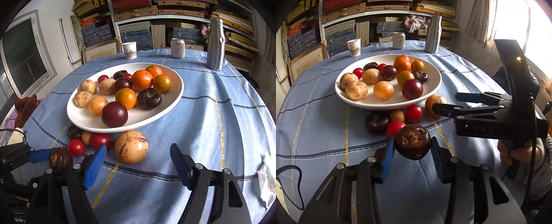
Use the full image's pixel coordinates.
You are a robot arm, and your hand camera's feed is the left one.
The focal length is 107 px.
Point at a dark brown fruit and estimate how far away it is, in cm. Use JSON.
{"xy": [61, 161], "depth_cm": 9.7}
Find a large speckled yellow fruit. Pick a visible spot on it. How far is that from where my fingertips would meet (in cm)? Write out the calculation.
Where the fingertips would meet: pixel (139, 146), depth ≈ 12.9 cm
Large speckled yellow fruit: pixel (131, 145), depth ≈ 12.0 cm
Ahead = object depth - fingertip depth = 12.0 - 12.9 = -0.9 cm
Right of the fingertips ≈ -0.9 cm
Down from the fingertips ≈ -0.4 cm
Total distance = sqrt(ahead^2 + right^2 + down^2) = sqrt((-0.9)^2 + (-0.9)^2 + (-0.4)^2) = 1.3 cm
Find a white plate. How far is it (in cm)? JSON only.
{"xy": [155, 118], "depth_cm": 13.4}
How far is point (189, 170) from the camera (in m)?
0.066
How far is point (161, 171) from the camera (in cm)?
11.9
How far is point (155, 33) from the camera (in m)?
0.976
